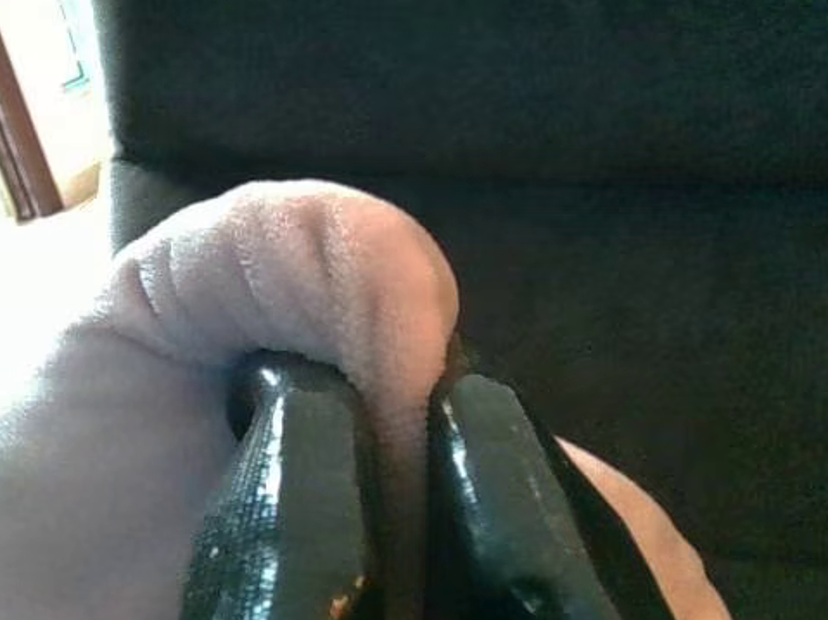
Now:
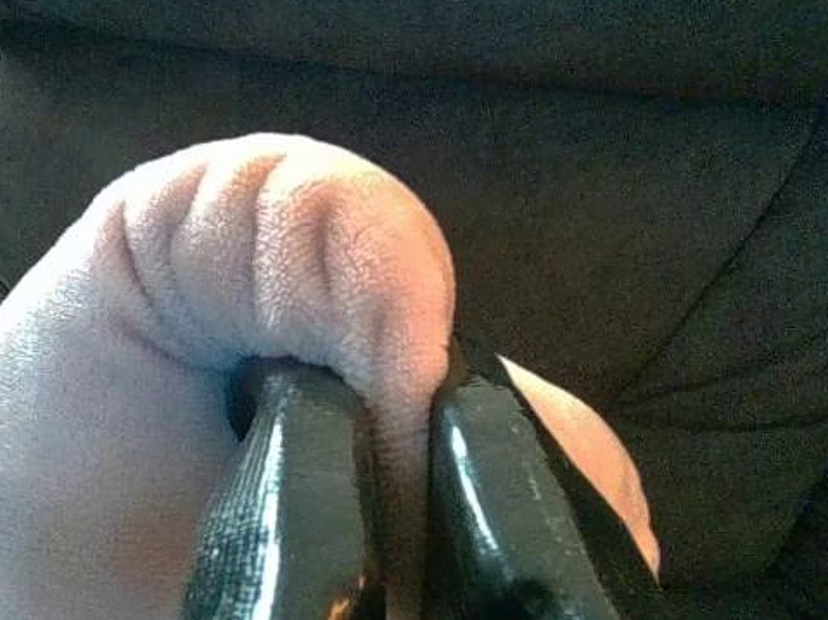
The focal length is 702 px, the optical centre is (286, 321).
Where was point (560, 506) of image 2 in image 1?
on the gripper
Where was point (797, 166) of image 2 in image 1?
out of view
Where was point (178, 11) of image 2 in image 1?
[359, 137]
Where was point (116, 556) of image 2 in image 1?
moved
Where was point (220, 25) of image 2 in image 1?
[400, 148]
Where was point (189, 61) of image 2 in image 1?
[367, 184]
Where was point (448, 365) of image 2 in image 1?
on the gripper
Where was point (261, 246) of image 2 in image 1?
moved
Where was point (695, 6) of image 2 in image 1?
out of view
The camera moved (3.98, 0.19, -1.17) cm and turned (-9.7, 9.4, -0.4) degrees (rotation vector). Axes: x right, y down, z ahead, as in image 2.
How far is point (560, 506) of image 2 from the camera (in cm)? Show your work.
Same point in image 1: it moves with the camera, so can't triangulate
Estimated depth ≈ 6.0 cm
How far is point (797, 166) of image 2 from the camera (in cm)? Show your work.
Same point in image 1: out of view, so can't triangulate
Estimated depth ≈ 37.1 cm
